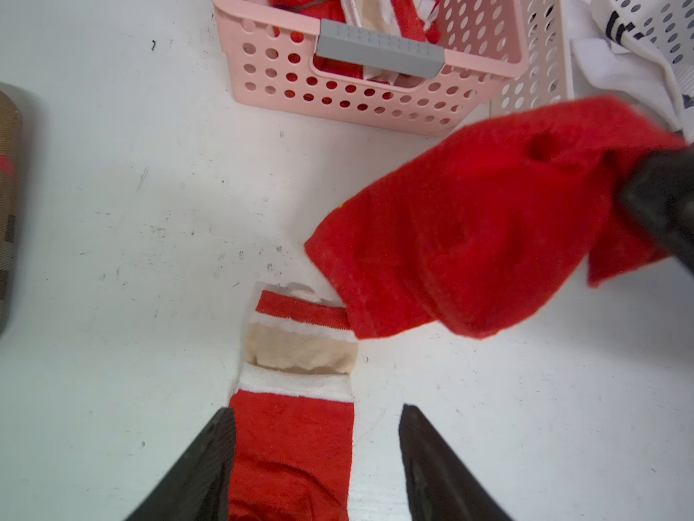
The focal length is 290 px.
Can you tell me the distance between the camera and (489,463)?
22.0 cm

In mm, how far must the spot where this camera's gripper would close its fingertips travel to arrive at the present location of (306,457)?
110

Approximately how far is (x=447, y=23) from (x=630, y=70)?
0.162 meters

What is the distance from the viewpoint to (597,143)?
9.5 centimetres

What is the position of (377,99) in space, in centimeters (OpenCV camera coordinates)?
(2.2, -11.6, 22.7)

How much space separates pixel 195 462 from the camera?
6.8 centimetres

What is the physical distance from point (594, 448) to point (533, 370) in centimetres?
6.9

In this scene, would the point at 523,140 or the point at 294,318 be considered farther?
the point at 294,318

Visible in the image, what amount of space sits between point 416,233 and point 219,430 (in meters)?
0.097

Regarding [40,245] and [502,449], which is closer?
[40,245]

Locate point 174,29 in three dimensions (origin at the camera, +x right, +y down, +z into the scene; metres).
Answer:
(-0.146, -0.183, 0.231)

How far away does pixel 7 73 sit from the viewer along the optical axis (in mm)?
186

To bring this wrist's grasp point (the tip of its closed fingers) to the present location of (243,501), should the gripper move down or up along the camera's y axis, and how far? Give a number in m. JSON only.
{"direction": "down", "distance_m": 0.080}

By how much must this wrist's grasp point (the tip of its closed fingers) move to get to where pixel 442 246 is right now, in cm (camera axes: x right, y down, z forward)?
(4.6, -5.4, 2.3)

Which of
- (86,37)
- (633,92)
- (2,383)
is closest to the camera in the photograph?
(2,383)

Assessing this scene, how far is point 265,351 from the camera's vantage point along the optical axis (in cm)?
18.6

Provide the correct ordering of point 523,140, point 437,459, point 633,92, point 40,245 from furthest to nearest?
point 633,92 > point 40,245 > point 523,140 > point 437,459

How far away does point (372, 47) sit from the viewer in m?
0.174

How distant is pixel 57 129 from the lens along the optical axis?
0.613 feet

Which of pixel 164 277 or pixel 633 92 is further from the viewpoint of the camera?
pixel 633 92

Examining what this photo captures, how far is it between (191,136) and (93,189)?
7.6cm

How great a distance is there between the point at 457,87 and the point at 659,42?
334mm

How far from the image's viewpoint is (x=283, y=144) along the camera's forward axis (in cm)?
23.4

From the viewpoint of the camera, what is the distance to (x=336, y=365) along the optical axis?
0.663 feet

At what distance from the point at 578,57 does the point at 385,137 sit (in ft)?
0.595

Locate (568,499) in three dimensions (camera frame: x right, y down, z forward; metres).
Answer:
(0.159, 0.162, 0.230)

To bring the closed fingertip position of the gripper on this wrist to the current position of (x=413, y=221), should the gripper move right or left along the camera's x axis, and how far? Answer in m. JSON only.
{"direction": "right", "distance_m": 0.037}
